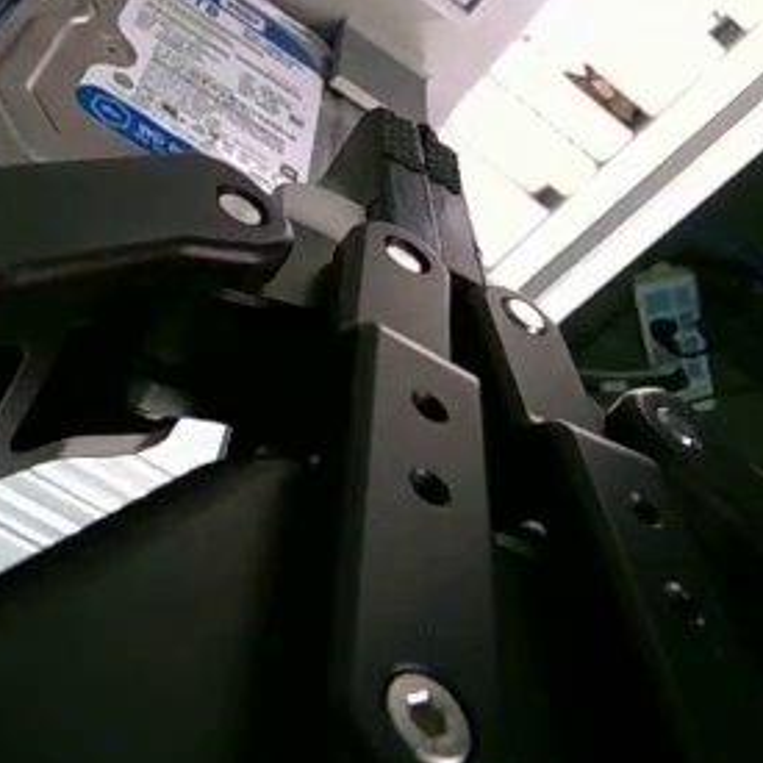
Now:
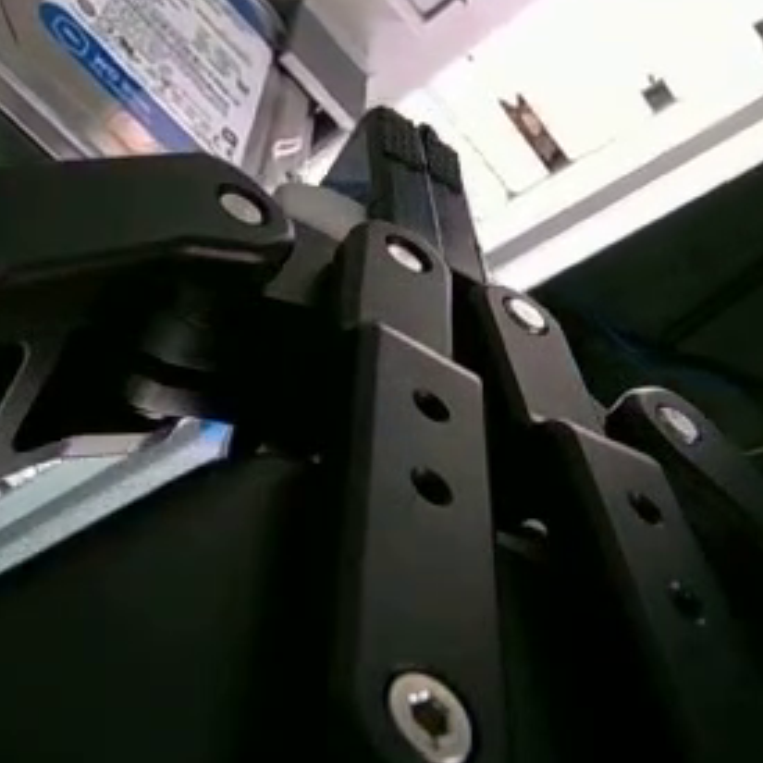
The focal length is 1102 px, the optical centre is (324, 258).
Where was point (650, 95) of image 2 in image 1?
[718, 33]
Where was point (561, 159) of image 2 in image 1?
[642, 118]
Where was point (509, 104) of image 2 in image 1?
[576, 74]
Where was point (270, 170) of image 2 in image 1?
hidden
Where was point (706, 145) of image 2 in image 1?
out of view
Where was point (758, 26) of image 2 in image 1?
out of view
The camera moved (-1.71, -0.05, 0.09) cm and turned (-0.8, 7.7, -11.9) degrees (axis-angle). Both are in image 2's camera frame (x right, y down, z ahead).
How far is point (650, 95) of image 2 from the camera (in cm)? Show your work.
Match in image 1: (718, 33)
Lens distortion: small
Without the rotation = (718, 33) rotated by (0.8, -7.7, 11.9) degrees = (597, 94)
Shift in x = 597 - 650 = -53 px
Pixels from centre = 597 - 324 = 273 px
Depth = (focal length · move right - pixels from centre · move ahead) / shift = (1102 · (-1.71) - 273 · 0.09) / (-53) = (-1884.42 - 24.57) / (-53) = -1908.99 / (-53) = 36.0 cm
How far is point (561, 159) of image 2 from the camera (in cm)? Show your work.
Match in image 1: (642, 118)
Lens distortion: small
Without the rotation = (642, 118) rotated by (0.8, -7.7, 11.9) degrees = (511, 159)
Shift in x = 511 - 561 = -50 px
Pixels from centre = 511 - 324 = 187 px
Depth = (focal length · move right - pixels from centre · move ahead) / shift = (1102 · (-1.71) - 187 · 0.09) / (-50) = (-1884.42 - 16.83) / (-50) = -1901.25 / (-50) = 38.0 cm
